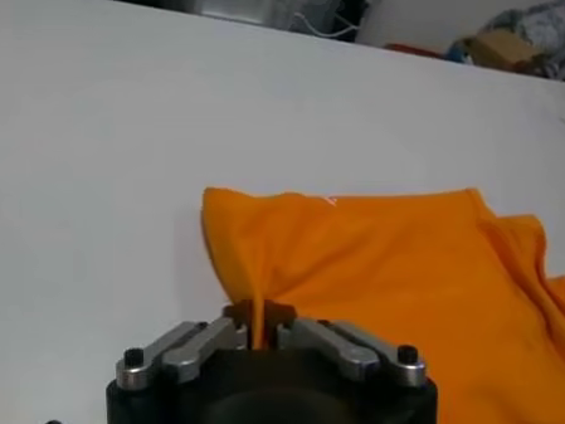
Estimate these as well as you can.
### Let me check the distance from point (57, 89) to point (531, 27).
A. 8.7 feet B. 4.3 feet C. 2.2 feet
A

### At what distance from the camera does point (467, 15) appear?
A. 7.5 feet B. 16.9 feet C. 5.0 feet D. 11.3 feet
A

### Point (40, 74) closer than 0.5 feet to the lens?
A. No B. Yes
A

### How far does the camera sit from point (553, 157)?
A. 3.5 feet B. 1.0 feet C. 1.8 feet
C

### Is point (531, 27) nearer to the camera than point (57, 89), or the other way round?
A. point (531, 27) B. point (57, 89)
B

